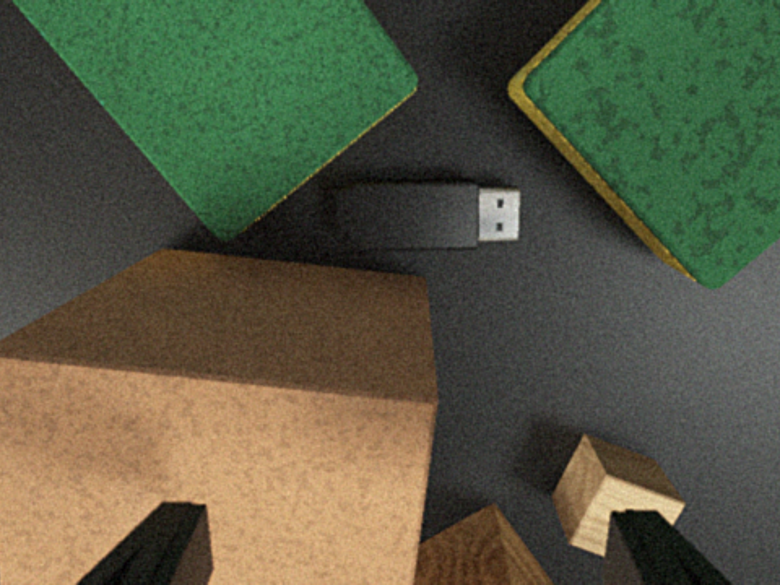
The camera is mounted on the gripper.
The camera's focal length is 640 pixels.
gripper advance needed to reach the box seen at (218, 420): 1.6 cm
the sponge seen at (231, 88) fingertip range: 11.1 cm
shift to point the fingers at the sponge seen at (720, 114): 7.1 cm right and 5.9 cm up
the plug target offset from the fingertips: 0.4 cm right, 3.2 cm up and 9.1 cm forward
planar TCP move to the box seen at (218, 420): 3.3 cm left and 1.1 cm up
